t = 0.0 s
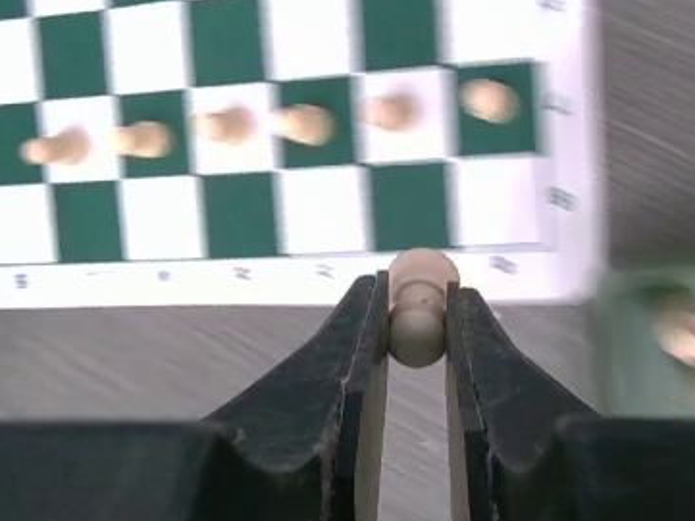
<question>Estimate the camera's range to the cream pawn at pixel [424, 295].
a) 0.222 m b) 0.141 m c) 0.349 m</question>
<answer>b</answer>
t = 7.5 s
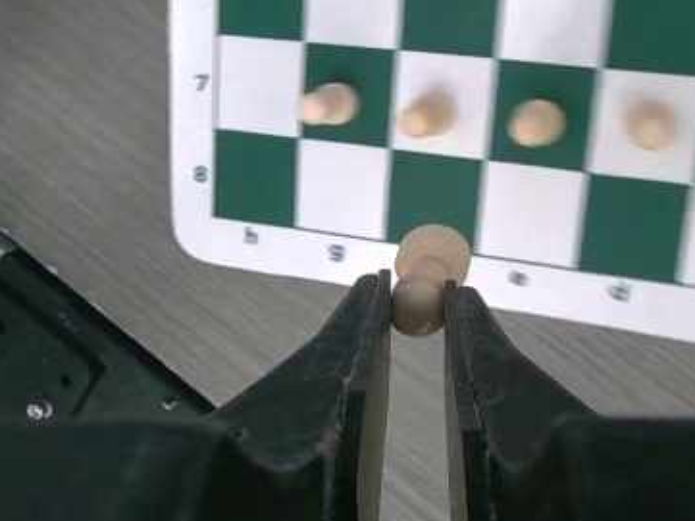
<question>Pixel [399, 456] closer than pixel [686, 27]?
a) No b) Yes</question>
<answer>a</answer>
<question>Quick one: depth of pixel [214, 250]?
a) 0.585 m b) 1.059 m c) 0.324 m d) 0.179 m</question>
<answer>c</answer>
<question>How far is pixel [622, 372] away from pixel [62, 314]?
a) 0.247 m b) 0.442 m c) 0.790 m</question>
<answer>a</answer>
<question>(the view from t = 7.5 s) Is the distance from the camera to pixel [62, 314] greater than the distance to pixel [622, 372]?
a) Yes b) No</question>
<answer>a</answer>
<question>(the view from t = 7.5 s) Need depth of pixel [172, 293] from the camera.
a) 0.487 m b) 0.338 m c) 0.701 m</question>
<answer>b</answer>
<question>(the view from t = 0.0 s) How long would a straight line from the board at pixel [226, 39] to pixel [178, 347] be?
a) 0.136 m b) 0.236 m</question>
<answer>a</answer>
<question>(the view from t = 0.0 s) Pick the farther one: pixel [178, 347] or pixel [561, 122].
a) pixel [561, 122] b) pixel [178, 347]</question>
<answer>b</answer>
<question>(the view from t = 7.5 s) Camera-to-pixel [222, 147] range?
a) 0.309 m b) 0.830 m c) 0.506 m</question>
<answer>a</answer>
